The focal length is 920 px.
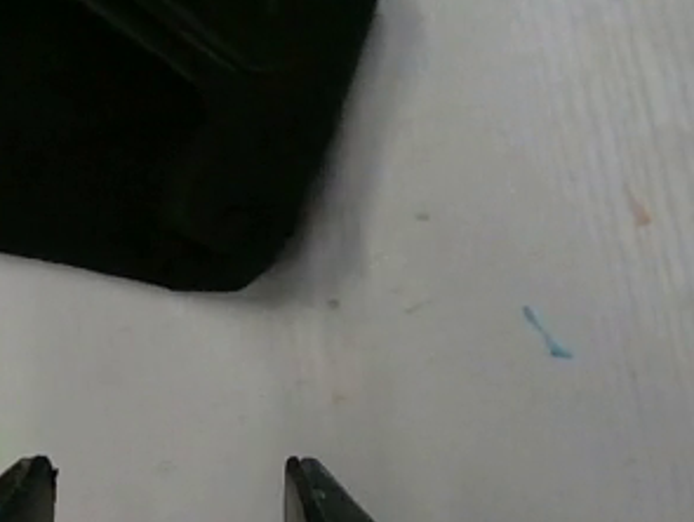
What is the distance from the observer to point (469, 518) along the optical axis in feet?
0.747

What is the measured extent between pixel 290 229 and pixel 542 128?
69 millimetres

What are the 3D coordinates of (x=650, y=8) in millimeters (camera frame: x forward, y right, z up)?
(242, 74, 62)

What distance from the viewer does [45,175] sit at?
0.258 m

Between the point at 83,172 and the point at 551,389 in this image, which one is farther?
the point at 83,172

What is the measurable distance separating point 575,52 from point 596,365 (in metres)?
0.079

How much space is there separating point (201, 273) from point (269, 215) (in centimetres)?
3.2

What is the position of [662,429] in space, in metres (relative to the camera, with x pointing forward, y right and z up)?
(0.225, 0.073, -0.040)

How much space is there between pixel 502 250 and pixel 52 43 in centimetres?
14.0

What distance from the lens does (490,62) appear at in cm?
24.7

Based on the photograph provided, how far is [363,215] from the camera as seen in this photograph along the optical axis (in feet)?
0.805

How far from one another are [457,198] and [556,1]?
0.184 feet

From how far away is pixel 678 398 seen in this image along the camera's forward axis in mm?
225

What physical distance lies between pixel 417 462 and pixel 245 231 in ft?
0.236

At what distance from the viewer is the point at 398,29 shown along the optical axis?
253 mm

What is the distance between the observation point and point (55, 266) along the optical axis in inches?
10.16

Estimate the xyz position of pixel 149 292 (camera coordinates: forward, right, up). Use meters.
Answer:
(0.252, -0.055, -0.009)

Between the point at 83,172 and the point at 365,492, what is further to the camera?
the point at 83,172

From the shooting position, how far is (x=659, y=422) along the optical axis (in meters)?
0.225

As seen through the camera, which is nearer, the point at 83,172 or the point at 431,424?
the point at 431,424

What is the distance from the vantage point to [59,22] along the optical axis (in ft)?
0.862
